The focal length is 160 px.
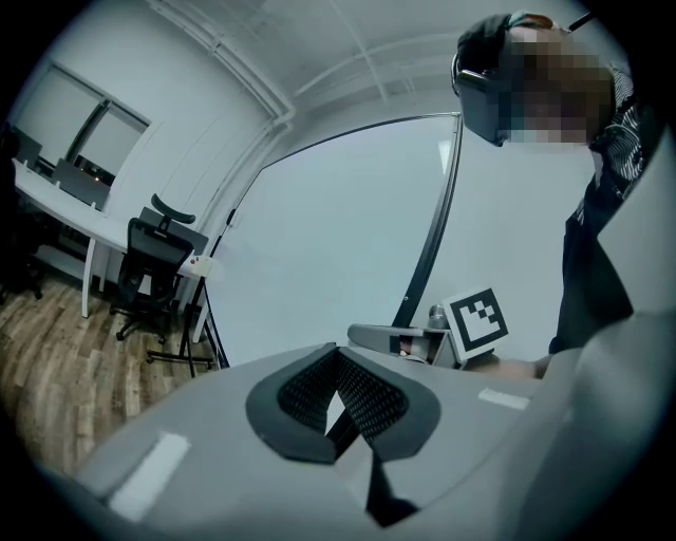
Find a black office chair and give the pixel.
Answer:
(149, 265)

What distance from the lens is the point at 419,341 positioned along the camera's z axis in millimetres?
159

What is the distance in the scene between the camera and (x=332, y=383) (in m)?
0.097

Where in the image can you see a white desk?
[63, 202]

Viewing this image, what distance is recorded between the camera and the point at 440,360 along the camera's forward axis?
0.132m

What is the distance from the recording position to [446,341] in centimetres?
13.4

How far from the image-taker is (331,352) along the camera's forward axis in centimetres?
9.7

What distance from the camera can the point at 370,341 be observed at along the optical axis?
0.639 feet

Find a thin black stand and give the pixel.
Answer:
(190,357)

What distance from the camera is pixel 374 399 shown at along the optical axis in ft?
0.220

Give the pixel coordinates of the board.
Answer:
(329, 255)

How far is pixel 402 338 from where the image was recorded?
17.1cm
